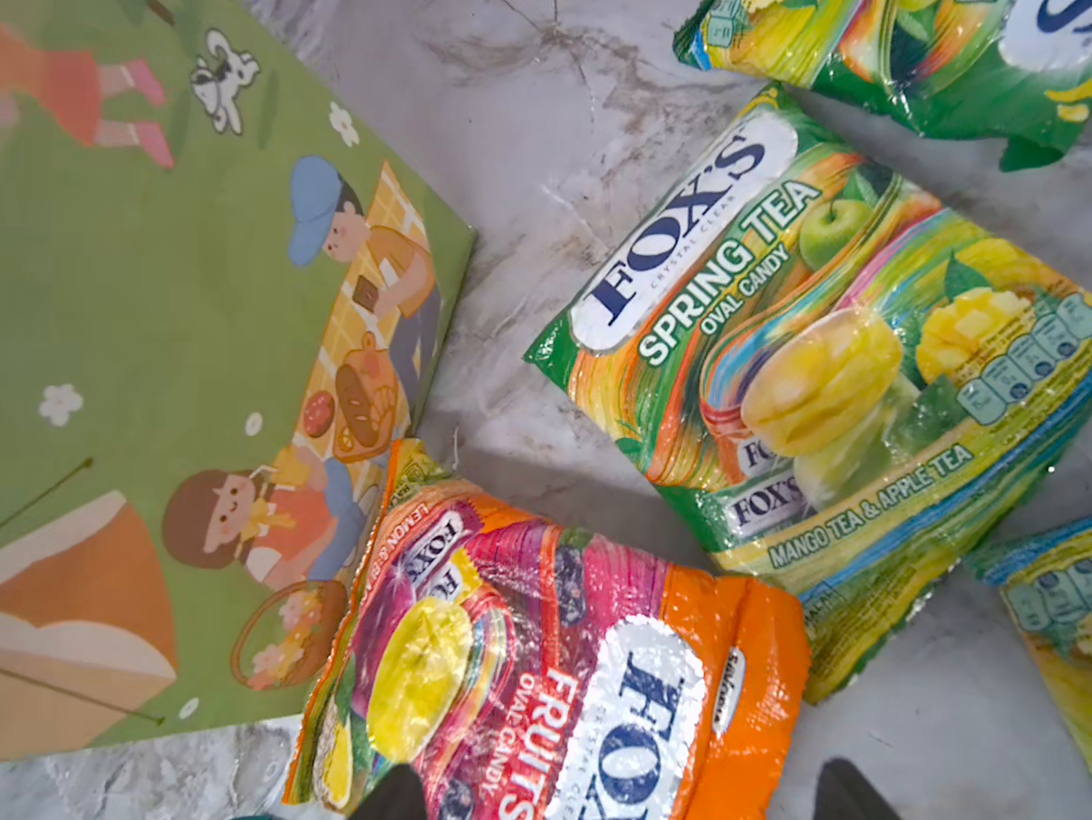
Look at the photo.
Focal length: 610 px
will need to grip the bag at [842, 369], how wide is it
[1] 149.7 centimeters [2] 31.0 centimeters [3] 14.1 centimeters [4] 68.1 centimeters
[3] 14.1 centimeters
Depth estimate for the bag at [842, 369], please.
[1] 10.1 centimeters [2] 33.6 centimeters [3] 18.5 centimeters [4] 5.6 centimeters
[3] 18.5 centimeters
